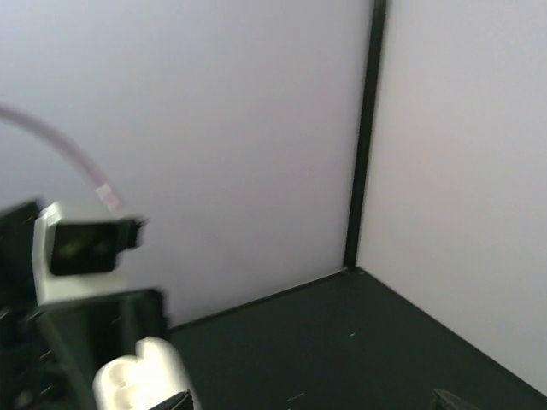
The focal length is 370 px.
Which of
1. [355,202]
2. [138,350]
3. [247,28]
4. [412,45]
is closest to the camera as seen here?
[138,350]

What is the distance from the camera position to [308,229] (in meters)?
0.953

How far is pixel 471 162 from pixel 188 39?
571 mm

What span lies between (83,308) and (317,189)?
0.734 meters

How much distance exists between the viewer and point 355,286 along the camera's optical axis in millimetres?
923

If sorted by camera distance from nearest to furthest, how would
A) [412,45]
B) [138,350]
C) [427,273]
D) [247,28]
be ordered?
[138,350] < [247,28] < [412,45] < [427,273]

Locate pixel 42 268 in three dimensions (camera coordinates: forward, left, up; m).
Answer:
(0.227, 0.135, -0.037)

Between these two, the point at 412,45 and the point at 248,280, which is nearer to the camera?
the point at 412,45

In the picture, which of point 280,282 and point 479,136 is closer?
point 479,136

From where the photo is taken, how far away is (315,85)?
82.2cm

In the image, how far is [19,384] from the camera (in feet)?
0.733

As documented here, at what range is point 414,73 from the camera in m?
0.767

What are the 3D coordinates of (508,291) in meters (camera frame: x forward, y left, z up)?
(0.657, -0.440, -0.163)

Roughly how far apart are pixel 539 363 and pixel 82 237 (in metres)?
0.762

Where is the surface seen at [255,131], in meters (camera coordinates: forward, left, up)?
(0.790, 0.035, 0.156)

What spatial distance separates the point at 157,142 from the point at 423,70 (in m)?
0.551

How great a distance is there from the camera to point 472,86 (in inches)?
25.87

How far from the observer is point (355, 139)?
0.929 m

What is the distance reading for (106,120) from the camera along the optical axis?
64.9cm

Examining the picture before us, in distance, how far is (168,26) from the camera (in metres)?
0.646

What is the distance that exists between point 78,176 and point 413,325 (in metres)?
0.723

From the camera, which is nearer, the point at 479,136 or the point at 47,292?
the point at 47,292

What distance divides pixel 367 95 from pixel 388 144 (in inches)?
5.20
